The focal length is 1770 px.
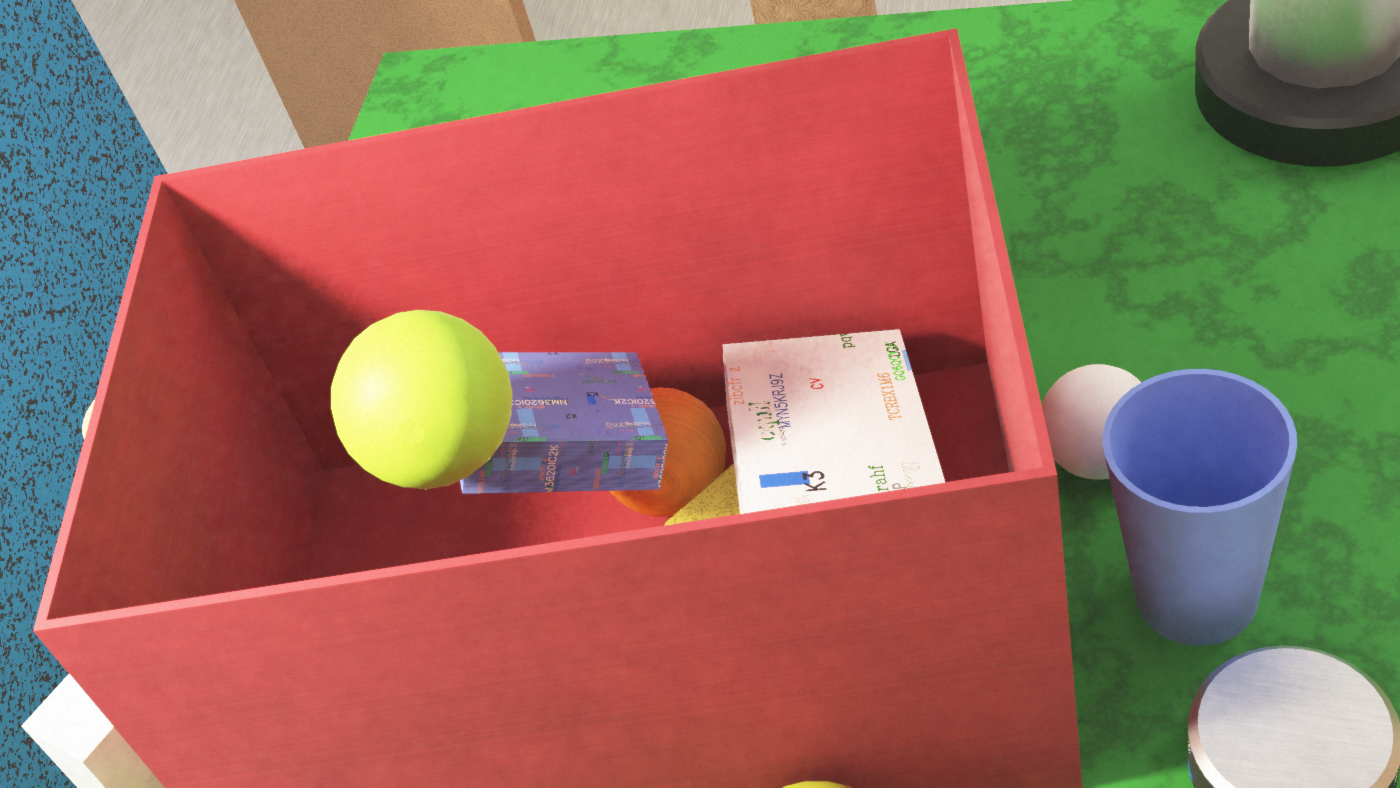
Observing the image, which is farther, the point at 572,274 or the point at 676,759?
the point at 572,274

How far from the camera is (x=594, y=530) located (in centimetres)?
92.0

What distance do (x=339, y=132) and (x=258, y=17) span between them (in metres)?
0.220

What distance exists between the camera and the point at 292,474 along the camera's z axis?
939 millimetres

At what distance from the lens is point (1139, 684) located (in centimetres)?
80.0

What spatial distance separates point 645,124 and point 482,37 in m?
1.716

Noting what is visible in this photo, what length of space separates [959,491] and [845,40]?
23.75 inches

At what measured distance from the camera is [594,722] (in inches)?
28.28

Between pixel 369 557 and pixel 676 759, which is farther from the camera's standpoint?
pixel 369 557

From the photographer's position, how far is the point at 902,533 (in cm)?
63.3

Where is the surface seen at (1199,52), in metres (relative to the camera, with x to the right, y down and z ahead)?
(0.291, -0.199, 1.030)

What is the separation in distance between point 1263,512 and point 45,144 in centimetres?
89.0

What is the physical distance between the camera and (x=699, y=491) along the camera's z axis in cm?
88.5

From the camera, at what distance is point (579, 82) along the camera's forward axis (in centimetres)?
118.6

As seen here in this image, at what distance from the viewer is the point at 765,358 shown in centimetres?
89.0

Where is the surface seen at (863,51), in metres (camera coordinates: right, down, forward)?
(0.073, -0.153, 0.790)

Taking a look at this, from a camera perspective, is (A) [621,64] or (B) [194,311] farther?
(A) [621,64]
